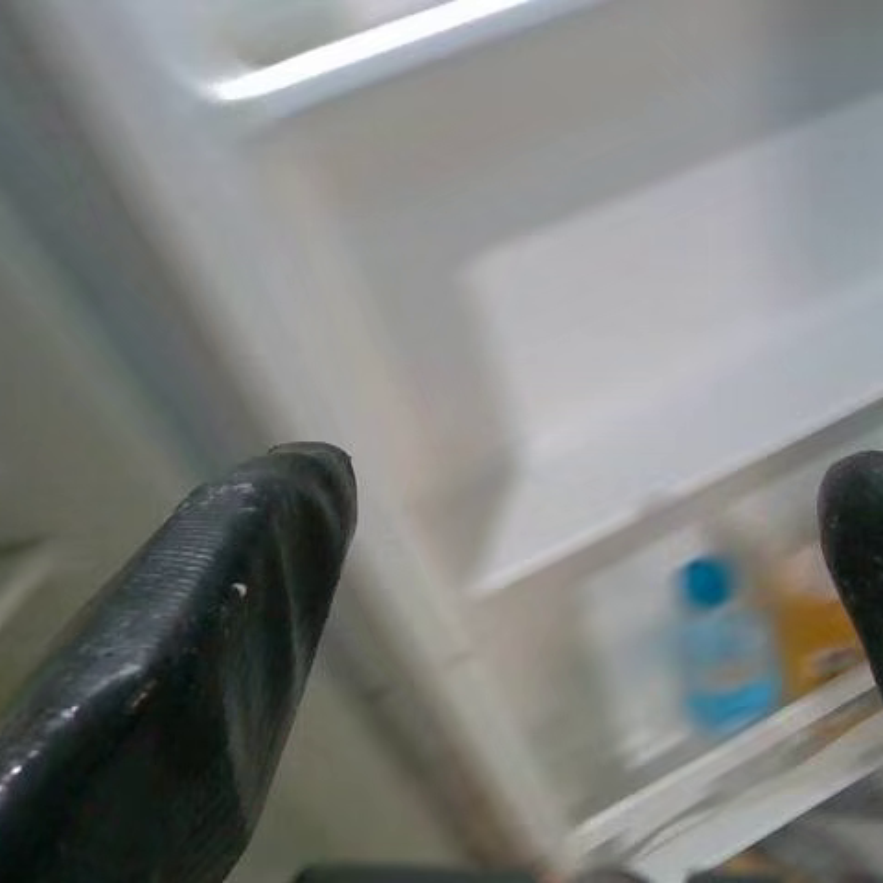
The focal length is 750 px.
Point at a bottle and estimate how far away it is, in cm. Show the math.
Pixel: (725, 642)
Opposite edges: (713, 558), (737, 727)
Size in pixels = √((737 - 713)² + (727 - 558)²) = 171 px
True size ≈ 11.0 cm
Depth = focal length × true size / size in pixels = 750 × 11.0 / 171 = 48.2 cm
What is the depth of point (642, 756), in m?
0.491
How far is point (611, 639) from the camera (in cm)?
47.0
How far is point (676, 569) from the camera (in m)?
0.455
